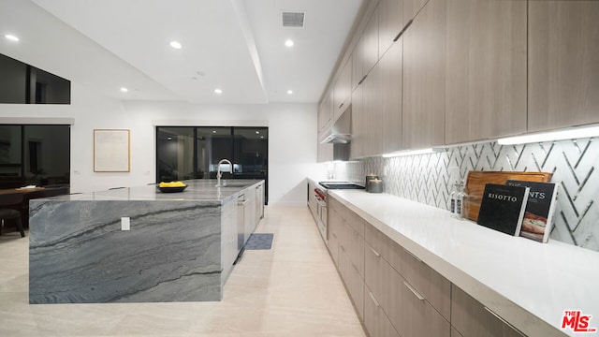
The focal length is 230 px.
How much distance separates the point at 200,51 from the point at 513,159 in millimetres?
3739

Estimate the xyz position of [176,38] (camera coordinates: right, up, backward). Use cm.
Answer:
(-163, 171, -306)

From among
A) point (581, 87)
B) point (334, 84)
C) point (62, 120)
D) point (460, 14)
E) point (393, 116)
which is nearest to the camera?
point (581, 87)

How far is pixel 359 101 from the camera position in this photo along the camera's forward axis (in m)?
2.75

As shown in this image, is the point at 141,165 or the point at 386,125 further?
the point at 141,165

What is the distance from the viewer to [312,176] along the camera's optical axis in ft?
22.0

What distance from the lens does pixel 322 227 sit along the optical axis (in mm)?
3654

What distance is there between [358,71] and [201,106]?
203 inches

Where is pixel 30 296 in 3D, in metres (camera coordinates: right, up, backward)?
(-2.37, -1.13, -2.04)

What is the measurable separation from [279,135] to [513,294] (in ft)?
20.9

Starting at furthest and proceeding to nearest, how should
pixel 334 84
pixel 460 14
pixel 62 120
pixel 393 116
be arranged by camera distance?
pixel 62 120 → pixel 334 84 → pixel 393 116 → pixel 460 14

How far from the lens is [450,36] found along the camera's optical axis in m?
1.21

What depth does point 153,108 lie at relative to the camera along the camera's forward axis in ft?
21.4

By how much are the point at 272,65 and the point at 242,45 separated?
125 cm

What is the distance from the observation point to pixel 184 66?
12.9ft

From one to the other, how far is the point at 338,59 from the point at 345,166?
2132 millimetres

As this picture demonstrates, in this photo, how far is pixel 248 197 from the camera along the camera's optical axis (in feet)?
12.1

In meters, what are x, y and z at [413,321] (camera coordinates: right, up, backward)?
(0.50, -0.67, -1.01)

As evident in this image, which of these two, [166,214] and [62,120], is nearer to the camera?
[166,214]

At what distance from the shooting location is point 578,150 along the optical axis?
925 millimetres

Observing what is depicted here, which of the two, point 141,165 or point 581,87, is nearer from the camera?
point 581,87

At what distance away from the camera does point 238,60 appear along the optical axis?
3.64m

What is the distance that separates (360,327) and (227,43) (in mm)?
3547
